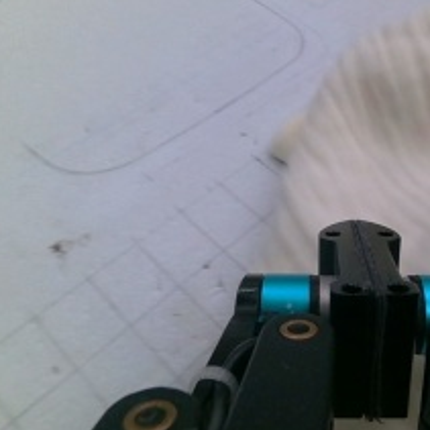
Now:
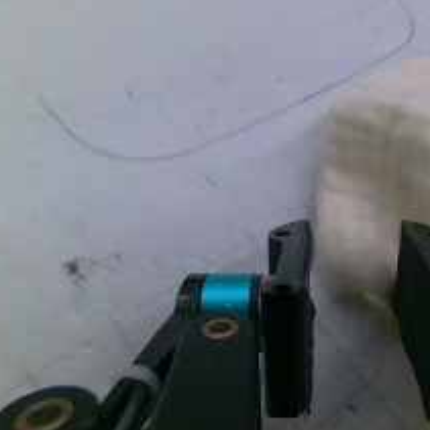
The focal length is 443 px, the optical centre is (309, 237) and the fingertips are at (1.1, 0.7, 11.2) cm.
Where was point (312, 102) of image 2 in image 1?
[224, 112]
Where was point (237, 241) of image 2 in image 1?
[171, 214]
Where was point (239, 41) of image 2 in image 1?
[165, 79]
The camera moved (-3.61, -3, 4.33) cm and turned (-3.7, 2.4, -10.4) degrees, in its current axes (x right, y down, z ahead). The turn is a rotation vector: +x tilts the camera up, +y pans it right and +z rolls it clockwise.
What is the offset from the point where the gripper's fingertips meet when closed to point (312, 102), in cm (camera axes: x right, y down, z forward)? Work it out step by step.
Match in image 1: (224, 112)
Lens distortion: small
Without the rotation = (224, 112) rotated by (3.7, -2.4, 10.4) degrees = (230, 64)
Shift in x = 230 − 312 = -82 px
Pixels from centre = 230 − 309 = -79 px
Depth = (focal length × move right − pixels from centre × move ahead) / shift = (443 × (-3.61) − (-79) × 4.33) / (-82) = (-1599.23 − (-342.07)) / (-82) = -1257.16 / (-82) = 15.3 cm
Right of the camera = (x − centre x) × depth / focal length = (312 − 309) × 15.3 / 443 = 0.1 cm
Down from the camera = (y − centre y) × depth / focal length = (102 − 237) × 15.3 / 443 = -4.7 cm
From the fingertips = (right, down, depth) − fingertips = (0.1, -4.7, 15.3) − (1.1, 0.7, 11.2) = (-1.0, -5.4, 4.1) cm
Between the fingers? no
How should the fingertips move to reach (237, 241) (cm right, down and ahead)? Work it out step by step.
Match in image 1: (171, 214)
Lens distortion: small
Without the rotation = (171, 214) rotated by (3.7, -2.4, 10.4) degrees = (159, 158)
Shift in y = 158 − 241 = -83 px
Pixels from centre = 158 − 237 = -79 px
Depth = (focal length × move down − pixels from centre × move ahead) / shift = (443 × (-3) − (-79) × 4.33) / (-83) = (-1329 − (-342.07)) / (-83) = -986.93 / (-83) = 11.9 cm
Right of the camera = (x − centre x) × depth / focal length = (237 − 309) × 11.9 / 443 = -1.9 cm
Down from the camera = (y − centre y) × depth / focal length = (241 − 237) × 11.9 / 443 = 0.1 cm
From the fingertips = (right, down, depth) − fingertips = (-1.9, 0.1, 11.9) − (1.1, 0.7, 11.2) = (-3.0, -0.6, 0.7) cm
Between the fingers? maybe
